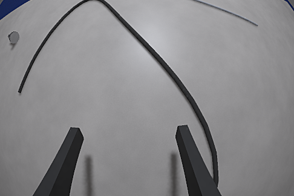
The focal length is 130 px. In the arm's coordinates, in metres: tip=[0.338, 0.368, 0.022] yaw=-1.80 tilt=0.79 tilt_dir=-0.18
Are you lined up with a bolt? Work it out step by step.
Bolt: pixel (14, 37)
Going straight down, the gripper lands at: (131, 131)
Gap right in the image: about -0.230 m
Gap up in the image: about 0.150 m
Image right, in the arm's axes = (cos(yaw), sin(yaw)) = (cos(-1.80), sin(-1.80)) = (-0.227, -0.974)
Image up, in the arm's axes = (-sin(yaw), cos(yaw)) = (0.974, -0.227)
Move = gap right * image right + gap up * image up = -0.230 * (-0.227, -0.974) + 0.150 * (0.974, -0.227) = (0.198, 0.190) m
Target = tip + move = (0.338, 0.368) + (0.198, 0.190) = (0.536, 0.558) m
Length of the move = sqrt(0.198^2 + 0.190^2) = 0.274 m
Lined up (within 0.02 m)? 0.274 >= 0.02, so no
